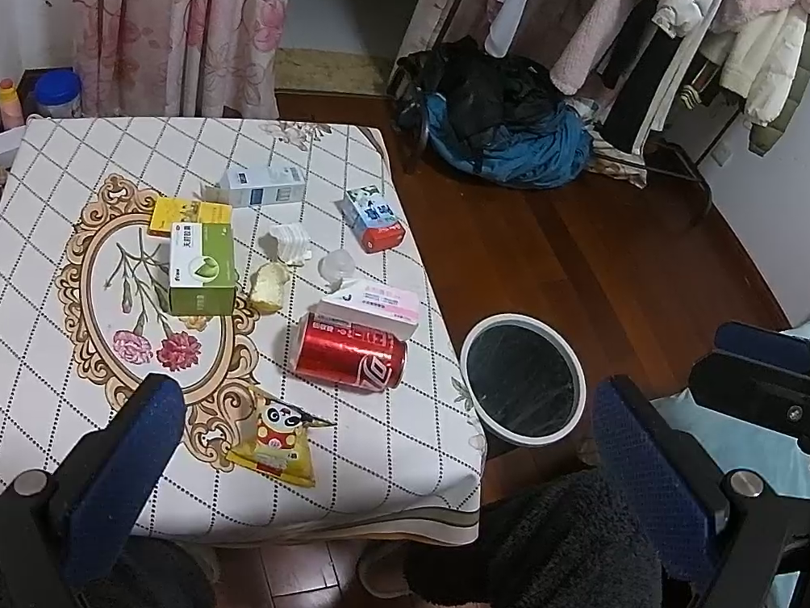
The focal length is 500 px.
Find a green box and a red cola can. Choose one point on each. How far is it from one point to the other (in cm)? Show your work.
Green box: pixel (198, 260), depth ≈ 48.6 cm
Red cola can: pixel (352, 351), depth ≈ 47.1 cm
Difference across the image ≈ 18.2 cm
Depth difference = 48.6 − 47.1 = 1.5 cm
Straight-line distance = √(difference across the image² + depth difference²) = √(18.2² + 1.5²) = 18.3 cm
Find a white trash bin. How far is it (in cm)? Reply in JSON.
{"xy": [521, 379], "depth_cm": 92.9}
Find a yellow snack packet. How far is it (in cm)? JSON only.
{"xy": [279, 436], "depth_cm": 40.6}
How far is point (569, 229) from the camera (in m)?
1.527
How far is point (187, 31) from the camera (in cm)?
111.3
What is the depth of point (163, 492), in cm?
37.7
